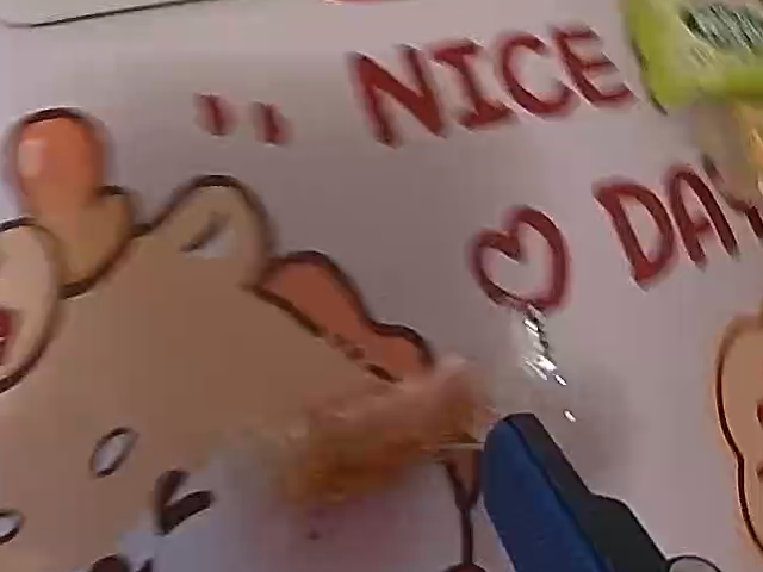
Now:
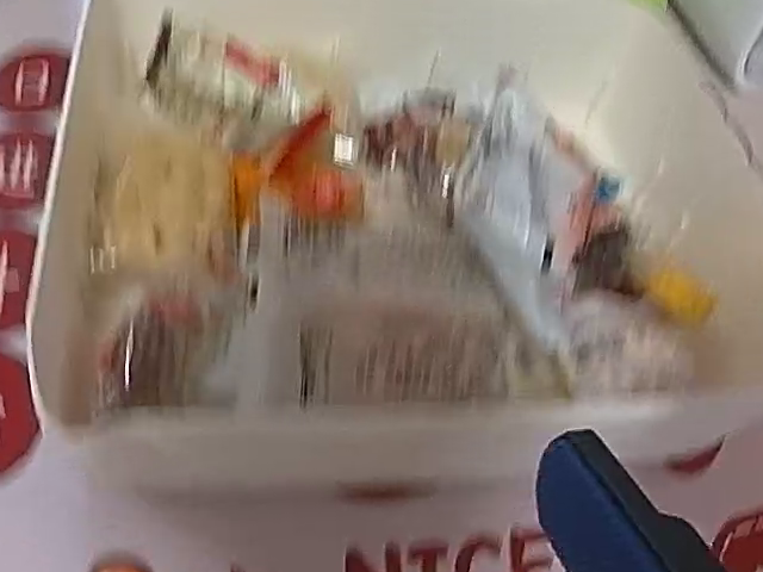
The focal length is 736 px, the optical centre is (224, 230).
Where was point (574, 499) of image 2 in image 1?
on the gripper
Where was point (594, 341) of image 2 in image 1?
out of view
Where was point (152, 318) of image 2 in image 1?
out of view
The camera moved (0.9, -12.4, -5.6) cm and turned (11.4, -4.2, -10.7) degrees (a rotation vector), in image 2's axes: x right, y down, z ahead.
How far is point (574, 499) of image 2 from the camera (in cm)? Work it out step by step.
Match in image 1: it moves with the camera, so can't triangulate
Depth ~ 9.6 cm
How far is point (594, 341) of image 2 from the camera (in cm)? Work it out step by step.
Match in image 1: out of view, so can't triangulate
Depth ~ 27.5 cm
